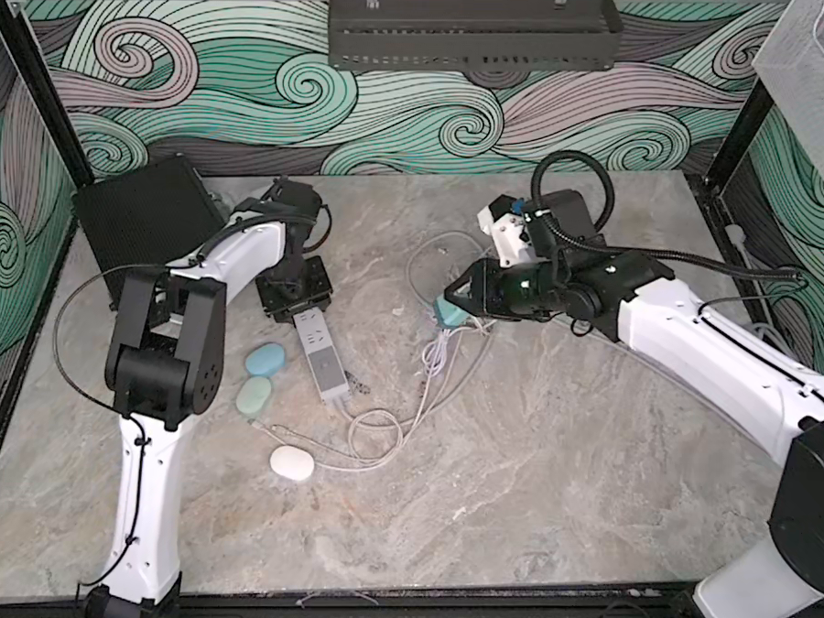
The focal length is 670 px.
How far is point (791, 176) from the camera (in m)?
1.069
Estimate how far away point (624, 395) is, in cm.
96.5
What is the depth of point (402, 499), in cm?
86.5
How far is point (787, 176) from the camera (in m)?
1.076
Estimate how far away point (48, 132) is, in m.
1.151
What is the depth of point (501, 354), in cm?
100.6
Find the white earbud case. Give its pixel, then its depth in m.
(292, 461), 0.878 m
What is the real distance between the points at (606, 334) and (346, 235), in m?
0.605
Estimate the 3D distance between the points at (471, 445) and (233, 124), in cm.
68.6
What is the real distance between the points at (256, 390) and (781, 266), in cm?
86.9
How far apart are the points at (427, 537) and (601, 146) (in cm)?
76.2
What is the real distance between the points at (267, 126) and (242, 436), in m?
0.550
